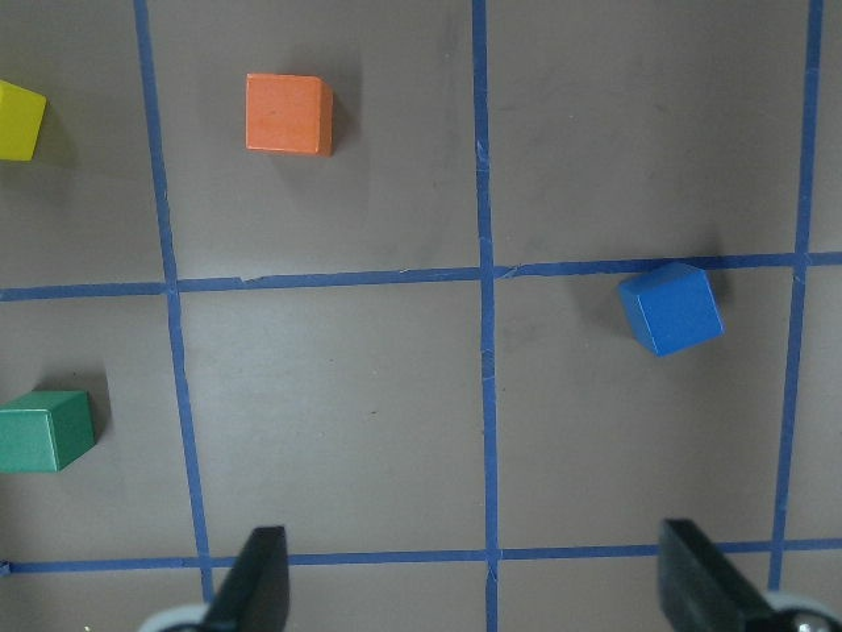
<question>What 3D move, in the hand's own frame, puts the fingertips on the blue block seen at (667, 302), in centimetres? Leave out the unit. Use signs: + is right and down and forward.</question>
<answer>[+15.3, -3.8, +26.3]</answer>
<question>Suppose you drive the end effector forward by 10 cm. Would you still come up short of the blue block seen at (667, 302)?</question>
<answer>Yes</answer>
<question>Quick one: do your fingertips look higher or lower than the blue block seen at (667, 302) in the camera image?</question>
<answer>Lower</answer>
